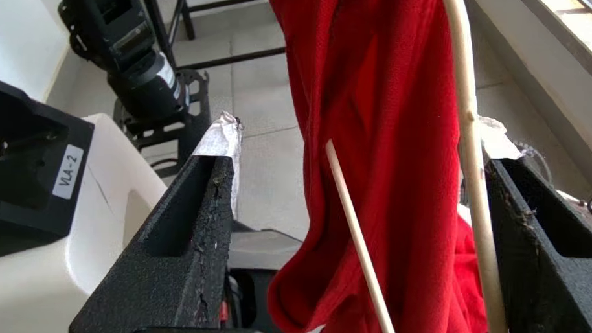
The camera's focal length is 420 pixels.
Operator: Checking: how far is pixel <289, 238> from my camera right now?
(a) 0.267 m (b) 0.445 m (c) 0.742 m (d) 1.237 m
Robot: c
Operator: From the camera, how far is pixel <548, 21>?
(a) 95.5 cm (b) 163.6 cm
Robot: a
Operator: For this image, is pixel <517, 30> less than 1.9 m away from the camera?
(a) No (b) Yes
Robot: b
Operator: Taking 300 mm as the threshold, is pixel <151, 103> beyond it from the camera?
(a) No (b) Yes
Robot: b
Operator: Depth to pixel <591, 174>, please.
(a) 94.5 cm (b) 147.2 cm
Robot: a
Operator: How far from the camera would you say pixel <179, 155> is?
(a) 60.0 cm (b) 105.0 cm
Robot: a
